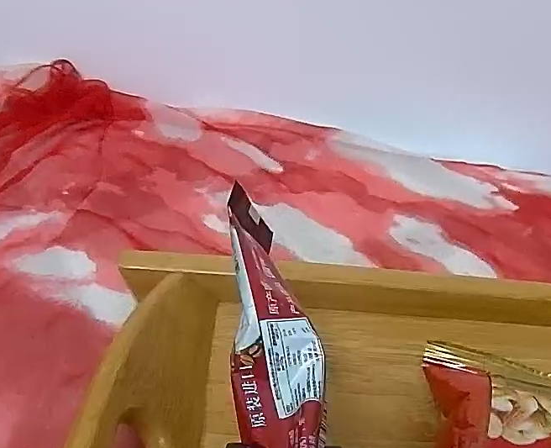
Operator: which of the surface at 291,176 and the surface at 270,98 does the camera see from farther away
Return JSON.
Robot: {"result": "surface at 270,98"}
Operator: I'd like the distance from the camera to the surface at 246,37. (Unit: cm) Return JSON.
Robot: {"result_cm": 43.2}
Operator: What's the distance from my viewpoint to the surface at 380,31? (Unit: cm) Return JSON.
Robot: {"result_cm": 42.1}
